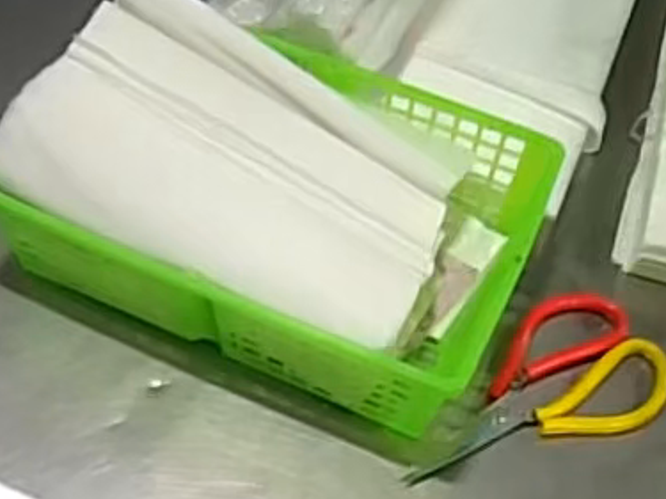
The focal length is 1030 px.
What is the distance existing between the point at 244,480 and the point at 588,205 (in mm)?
341

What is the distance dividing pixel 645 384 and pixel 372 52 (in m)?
0.31

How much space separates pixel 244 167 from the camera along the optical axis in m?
0.65

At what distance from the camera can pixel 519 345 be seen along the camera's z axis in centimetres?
70.8

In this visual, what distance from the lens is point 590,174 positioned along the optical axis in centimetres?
79.7

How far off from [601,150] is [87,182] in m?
0.40

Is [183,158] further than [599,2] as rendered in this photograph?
No

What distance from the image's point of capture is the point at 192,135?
0.65 m

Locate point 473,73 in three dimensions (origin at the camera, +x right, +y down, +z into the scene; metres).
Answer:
(0.110, -0.138, 0.822)

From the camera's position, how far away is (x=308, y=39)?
74.7 centimetres

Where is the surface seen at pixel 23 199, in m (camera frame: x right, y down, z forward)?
(-0.193, -0.031, 0.633)

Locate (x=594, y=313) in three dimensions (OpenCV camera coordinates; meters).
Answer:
(0.181, 0.045, 0.723)

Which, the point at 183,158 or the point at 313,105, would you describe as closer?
the point at 183,158

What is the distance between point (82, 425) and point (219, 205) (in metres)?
0.17

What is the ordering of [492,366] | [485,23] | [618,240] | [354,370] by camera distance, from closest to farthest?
1. [354,370]
2. [492,366]
3. [618,240]
4. [485,23]

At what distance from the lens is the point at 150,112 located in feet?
2.14

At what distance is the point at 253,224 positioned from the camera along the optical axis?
2.126ft

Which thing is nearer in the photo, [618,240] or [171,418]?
[171,418]

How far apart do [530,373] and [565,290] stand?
77 millimetres

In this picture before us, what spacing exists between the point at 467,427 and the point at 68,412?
0.27 m

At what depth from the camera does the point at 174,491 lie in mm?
639

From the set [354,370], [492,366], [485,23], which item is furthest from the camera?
[485,23]

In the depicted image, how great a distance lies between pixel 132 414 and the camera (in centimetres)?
67.5
